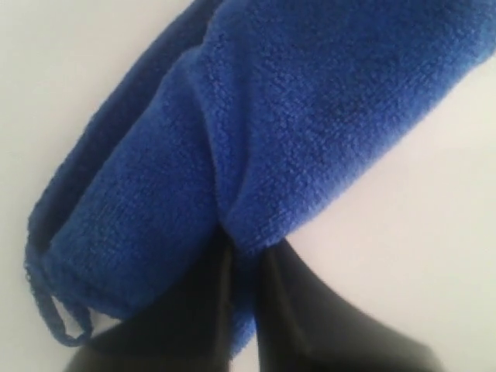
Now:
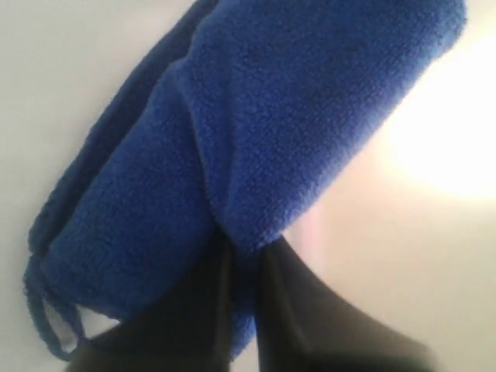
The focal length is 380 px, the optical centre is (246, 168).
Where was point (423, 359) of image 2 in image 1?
on the gripper
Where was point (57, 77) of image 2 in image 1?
hidden
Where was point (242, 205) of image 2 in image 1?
moved
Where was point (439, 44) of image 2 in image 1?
moved
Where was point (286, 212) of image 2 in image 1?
moved
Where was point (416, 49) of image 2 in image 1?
moved
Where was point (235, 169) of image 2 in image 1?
moved
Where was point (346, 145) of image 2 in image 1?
moved
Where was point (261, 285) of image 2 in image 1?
on the gripper
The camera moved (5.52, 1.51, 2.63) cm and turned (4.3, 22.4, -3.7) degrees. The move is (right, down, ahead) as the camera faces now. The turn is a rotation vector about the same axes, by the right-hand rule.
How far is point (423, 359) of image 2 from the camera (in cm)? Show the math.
Same point in image 1: it moves with the camera, so can't triangulate
Estimated depth ≈ 5.2 cm
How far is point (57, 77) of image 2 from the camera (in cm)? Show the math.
Same point in image 1: hidden, so can't triangulate
Estimated depth ≈ 13.1 cm
